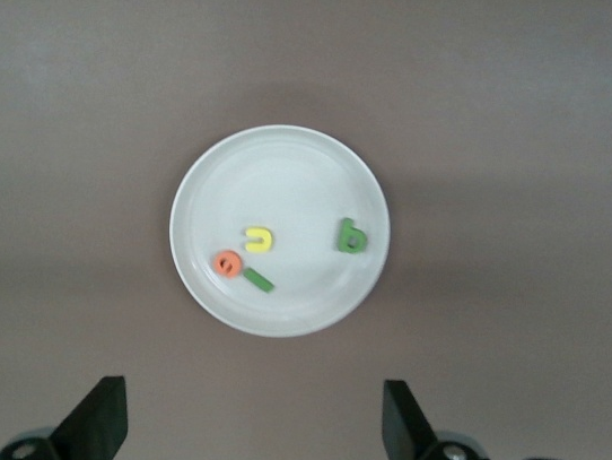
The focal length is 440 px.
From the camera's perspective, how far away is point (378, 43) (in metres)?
0.384

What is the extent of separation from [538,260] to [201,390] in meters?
0.371

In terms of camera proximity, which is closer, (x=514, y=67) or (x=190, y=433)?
(x=514, y=67)

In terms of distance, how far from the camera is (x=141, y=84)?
1.241 ft

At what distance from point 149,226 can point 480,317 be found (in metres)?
0.345

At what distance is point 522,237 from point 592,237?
0.235 feet

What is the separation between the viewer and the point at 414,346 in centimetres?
46.1

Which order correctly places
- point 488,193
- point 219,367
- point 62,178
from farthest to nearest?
1. point 219,367
2. point 488,193
3. point 62,178

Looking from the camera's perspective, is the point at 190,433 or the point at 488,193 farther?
the point at 190,433

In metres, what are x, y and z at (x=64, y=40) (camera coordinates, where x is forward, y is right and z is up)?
(0.365, -0.208, 0.163)

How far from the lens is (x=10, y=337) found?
43.0 cm

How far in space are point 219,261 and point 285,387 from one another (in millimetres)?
158

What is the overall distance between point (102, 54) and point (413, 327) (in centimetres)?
39.2

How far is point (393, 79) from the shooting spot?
39.2 centimetres

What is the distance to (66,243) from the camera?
40.9 cm

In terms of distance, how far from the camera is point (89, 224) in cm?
40.6

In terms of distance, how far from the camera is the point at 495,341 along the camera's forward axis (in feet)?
1.528

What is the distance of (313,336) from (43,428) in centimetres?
31.0

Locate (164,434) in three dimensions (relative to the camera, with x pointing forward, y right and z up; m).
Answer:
(0.470, -0.155, -0.224)

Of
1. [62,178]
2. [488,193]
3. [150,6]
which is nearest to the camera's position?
[150,6]

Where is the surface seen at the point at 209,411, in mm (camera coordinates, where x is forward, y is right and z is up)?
(466, -104, -197)

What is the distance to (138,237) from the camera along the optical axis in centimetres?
41.3
